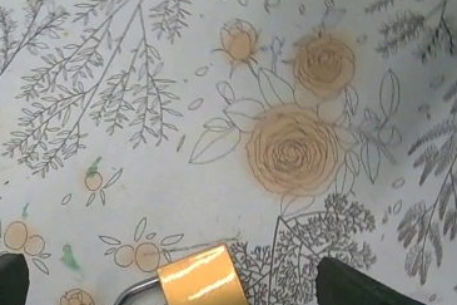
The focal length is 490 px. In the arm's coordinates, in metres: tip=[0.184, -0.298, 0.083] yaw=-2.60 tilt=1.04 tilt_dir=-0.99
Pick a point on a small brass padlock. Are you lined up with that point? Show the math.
Small brass padlock: at (207, 303)
Going straight down, the gripper lands at: (180, 272)
Gap right in the picture: about 0.010 m
Gap up in the picture: about -0.012 m
Picture right, in the arm's axes = (cos(yaw), sin(yaw)) = (cos(-2.60), sin(-2.60)) = (-0.857, -0.516)
Picture up, in the arm's axes = (-sin(yaw), cos(yaw)) = (0.516, -0.857)
Move = gap right * picture right + gap up * picture up = 0.010 * (-0.857, -0.516) + (-0.012) * (0.516, -0.857) = (-0.015, 0.005) m
New position = tip + move = (0.184, -0.298) + (-0.015, 0.005) = (0.169, -0.293) m
Length of the move = sqrt((-0.015)^2 + 0.005^2) = 0.016 m
Lined up (within 0.02 m)? 0.016 < 0.02, so yes
